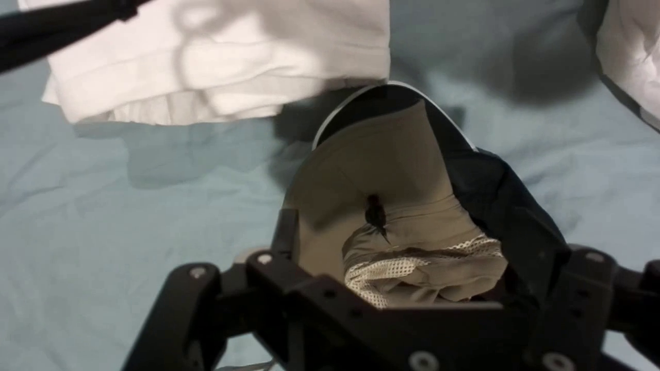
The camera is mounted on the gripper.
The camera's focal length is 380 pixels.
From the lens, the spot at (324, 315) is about 3.4 inches away.
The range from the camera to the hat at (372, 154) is 10.2 inches.
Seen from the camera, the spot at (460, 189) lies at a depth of 12.1 inches.
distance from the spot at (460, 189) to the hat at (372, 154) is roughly 3.7 inches
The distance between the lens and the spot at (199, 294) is 3.9 inches.
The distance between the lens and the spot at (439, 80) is 12.8 inches.
